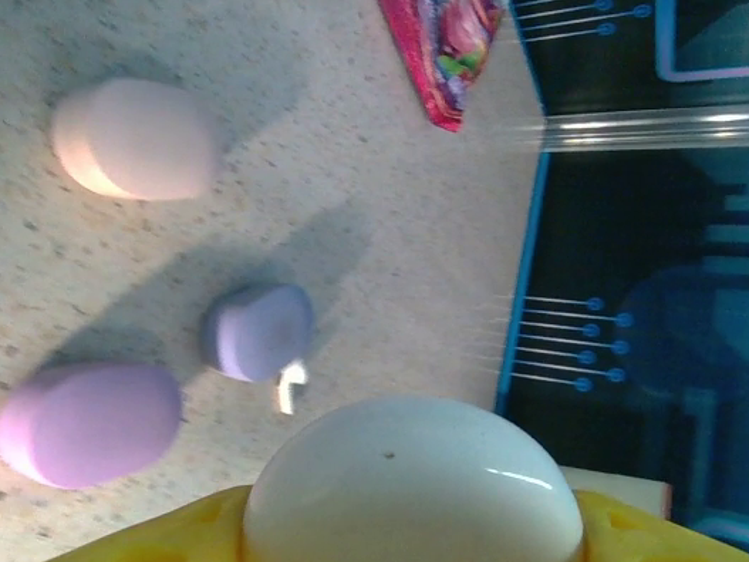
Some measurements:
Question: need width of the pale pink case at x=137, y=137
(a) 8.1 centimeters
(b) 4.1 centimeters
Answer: b

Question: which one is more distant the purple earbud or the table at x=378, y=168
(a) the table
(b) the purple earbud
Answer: a

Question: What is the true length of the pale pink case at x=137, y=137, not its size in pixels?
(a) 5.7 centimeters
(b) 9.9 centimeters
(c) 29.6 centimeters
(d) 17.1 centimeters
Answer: a

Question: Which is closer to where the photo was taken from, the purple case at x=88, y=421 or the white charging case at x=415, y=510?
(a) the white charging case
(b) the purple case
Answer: a

